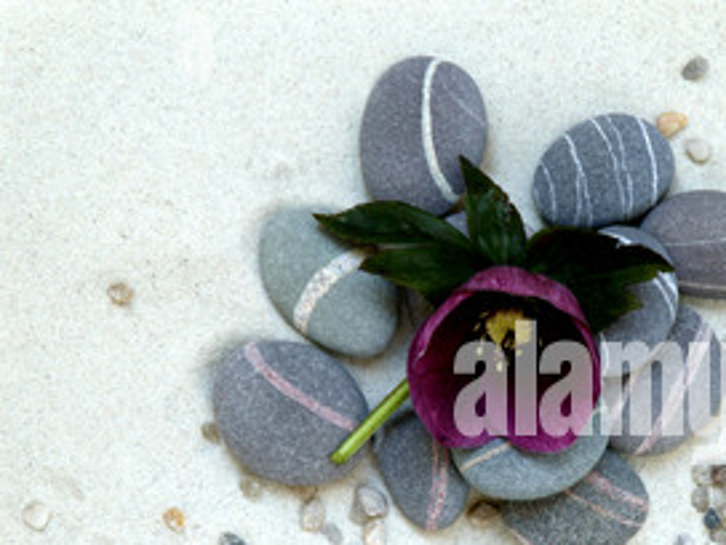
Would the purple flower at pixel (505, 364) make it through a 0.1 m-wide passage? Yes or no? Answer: yes
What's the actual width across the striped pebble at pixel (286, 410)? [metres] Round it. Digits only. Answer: 0.04
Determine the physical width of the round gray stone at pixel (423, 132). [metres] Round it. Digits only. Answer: 0.04
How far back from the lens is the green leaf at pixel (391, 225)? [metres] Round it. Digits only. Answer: 0.57
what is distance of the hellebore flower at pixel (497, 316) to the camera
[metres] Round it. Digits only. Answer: 0.56
